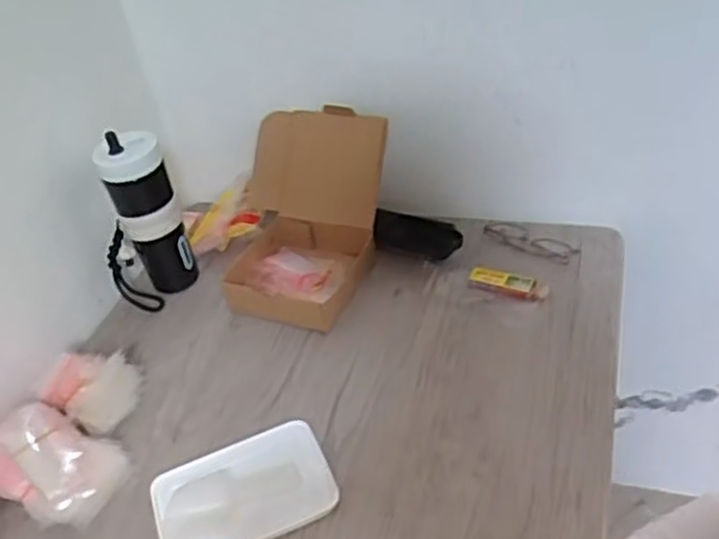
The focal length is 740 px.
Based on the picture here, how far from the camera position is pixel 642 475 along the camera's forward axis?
4.533ft

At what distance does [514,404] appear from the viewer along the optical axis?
2.810ft

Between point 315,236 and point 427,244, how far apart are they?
0.164 metres

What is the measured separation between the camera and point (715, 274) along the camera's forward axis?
113.3 cm

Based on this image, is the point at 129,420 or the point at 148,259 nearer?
the point at 129,420

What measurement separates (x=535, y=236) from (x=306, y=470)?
1.567 feet

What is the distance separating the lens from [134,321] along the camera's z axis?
1.024 meters

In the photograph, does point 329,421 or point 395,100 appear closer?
point 329,421

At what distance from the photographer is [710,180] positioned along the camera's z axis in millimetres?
1044

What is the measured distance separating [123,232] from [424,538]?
556 mm

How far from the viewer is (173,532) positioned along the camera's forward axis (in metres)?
0.760

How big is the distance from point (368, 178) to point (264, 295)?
226 millimetres

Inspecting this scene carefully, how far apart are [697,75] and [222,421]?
0.706 metres

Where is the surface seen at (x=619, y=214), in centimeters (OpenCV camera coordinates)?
(36.8, -7.7, 106.4)

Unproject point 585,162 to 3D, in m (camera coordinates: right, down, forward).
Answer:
(0.308, -0.146, 1.025)

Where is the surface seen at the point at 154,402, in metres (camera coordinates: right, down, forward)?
(-0.250, 0.162, 0.898)

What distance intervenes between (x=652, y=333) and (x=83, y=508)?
873 mm

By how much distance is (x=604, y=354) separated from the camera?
3.031 ft

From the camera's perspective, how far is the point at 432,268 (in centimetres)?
100.7

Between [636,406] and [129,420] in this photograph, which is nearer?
[129,420]

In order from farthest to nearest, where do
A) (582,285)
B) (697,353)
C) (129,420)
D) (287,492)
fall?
(697,353)
(582,285)
(129,420)
(287,492)

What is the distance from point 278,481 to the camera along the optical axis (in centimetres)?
78.7

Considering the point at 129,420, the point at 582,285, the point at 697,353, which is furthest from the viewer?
the point at 697,353
